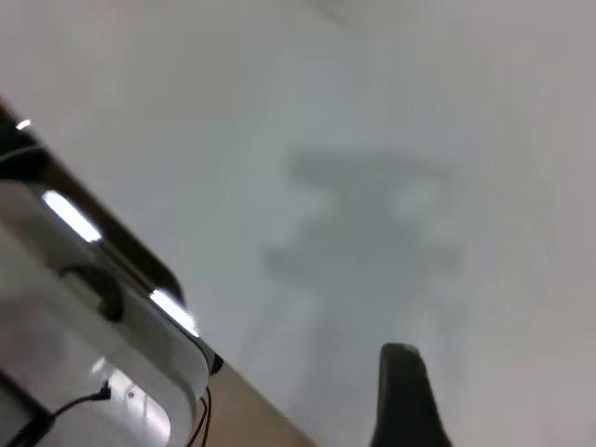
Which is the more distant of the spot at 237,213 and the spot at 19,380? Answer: the spot at 19,380
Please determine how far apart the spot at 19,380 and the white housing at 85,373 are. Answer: 8.8 centimeters
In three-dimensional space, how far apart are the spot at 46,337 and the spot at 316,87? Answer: 52.4 centimeters
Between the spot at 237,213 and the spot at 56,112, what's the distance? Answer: 17.2 centimeters
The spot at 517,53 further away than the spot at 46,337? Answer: no
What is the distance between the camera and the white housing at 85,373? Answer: 77.0 centimeters
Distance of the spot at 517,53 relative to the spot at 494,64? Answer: 2.0 centimeters
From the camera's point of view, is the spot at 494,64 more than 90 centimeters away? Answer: no
